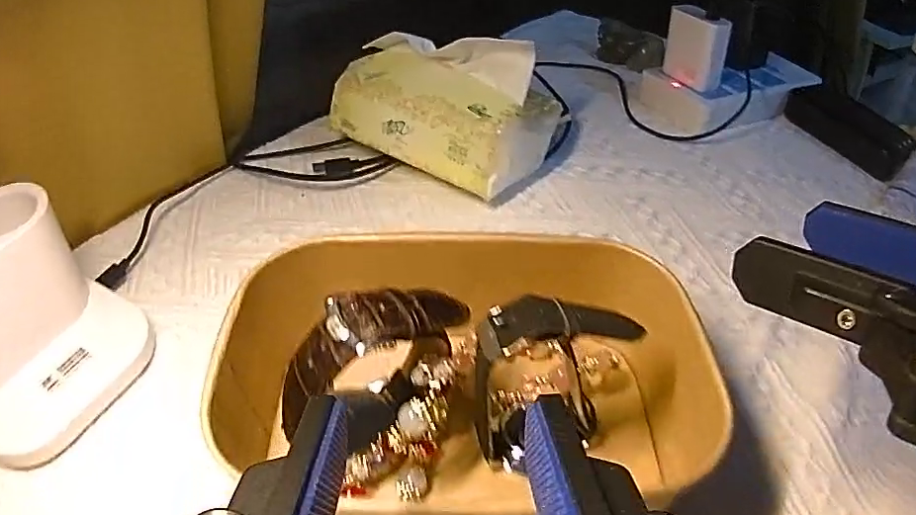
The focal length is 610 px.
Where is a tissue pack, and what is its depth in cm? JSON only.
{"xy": [444, 111], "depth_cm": 33.1}
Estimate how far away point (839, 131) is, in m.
0.406
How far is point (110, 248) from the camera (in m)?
0.316
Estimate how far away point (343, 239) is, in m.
0.235
